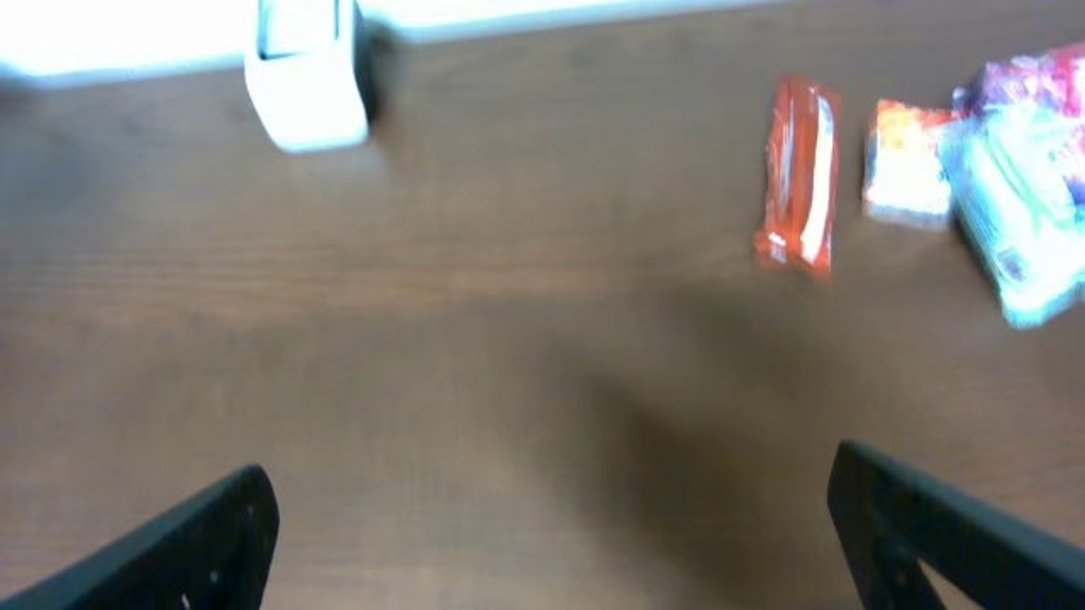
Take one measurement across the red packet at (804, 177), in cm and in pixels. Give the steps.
Real span ≈ 4.1 cm
Endpoints: (769, 174), (836, 180)
Span in the image = √((836 - 769)² + (180 - 174)²) = 67 px
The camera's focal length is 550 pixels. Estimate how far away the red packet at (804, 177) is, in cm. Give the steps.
Depth = focal length · real span / span in the image = 550 · 4.1 / 67 = 33.7 cm
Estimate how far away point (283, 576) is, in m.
0.278
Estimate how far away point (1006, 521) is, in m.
0.064
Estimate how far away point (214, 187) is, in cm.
46.1
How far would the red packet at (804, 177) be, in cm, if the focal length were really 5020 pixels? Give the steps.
Depth = focal length · real span / span in the image = 5020 · 4.1 / 67 = 307.2 cm
